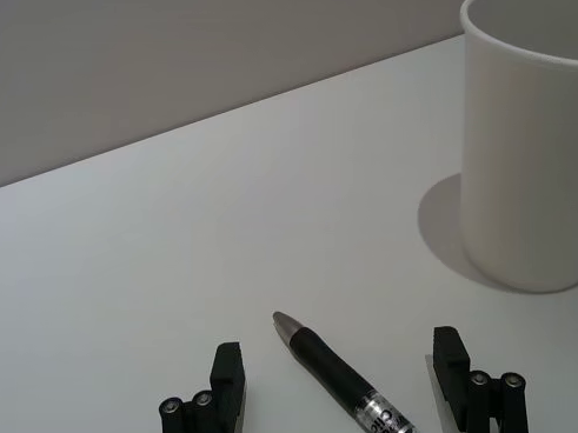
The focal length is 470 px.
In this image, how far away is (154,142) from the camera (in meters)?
0.32

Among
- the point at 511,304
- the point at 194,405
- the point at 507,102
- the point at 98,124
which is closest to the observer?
the point at 507,102

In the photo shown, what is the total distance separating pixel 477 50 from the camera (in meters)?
0.14

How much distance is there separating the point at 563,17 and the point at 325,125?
179 mm

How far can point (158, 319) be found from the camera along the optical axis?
22.6cm

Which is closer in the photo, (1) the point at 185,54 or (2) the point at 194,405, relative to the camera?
(2) the point at 194,405

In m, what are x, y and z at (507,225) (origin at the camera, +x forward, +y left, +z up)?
(0.181, -0.088, -0.004)

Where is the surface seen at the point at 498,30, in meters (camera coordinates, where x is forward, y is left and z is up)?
(0.177, -0.084, 0.075)

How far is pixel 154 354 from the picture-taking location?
213 millimetres

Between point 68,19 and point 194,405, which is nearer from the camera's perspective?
point 194,405

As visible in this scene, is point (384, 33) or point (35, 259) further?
point (384, 33)

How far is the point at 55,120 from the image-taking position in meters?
0.30

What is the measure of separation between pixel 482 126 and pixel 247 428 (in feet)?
0.47

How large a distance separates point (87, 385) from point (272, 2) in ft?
0.86

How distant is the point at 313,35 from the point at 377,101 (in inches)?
2.84

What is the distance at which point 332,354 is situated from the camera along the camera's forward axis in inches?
7.18

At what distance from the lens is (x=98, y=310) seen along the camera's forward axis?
0.766ft

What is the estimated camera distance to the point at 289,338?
0.20 m

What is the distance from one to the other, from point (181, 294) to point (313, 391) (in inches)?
3.30

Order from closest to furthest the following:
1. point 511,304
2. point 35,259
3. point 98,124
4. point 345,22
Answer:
point 511,304 → point 35,259 → point 98,124 → point 345,22

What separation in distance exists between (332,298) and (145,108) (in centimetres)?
19.2

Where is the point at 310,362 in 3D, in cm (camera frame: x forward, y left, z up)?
(18.4, -0.9, -5.7)

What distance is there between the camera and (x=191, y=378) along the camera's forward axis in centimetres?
20.2
